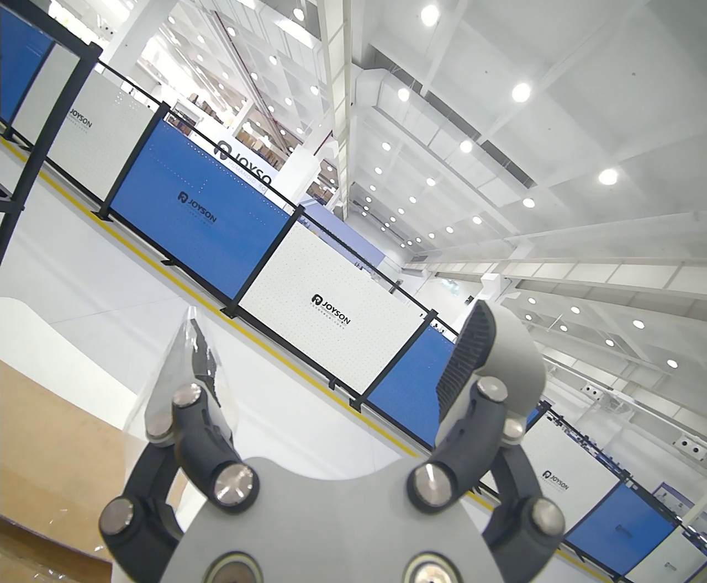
distance camera to the point at x=200, y=477 - 0.06m
estimated depth of the point at x=250, y=187 - 1.88m
the point at x=257, y=393 vs the point at x=585, y=33 farther - The point at x=585, y=33
the point at x=539, y=96 depth value - 3.37m
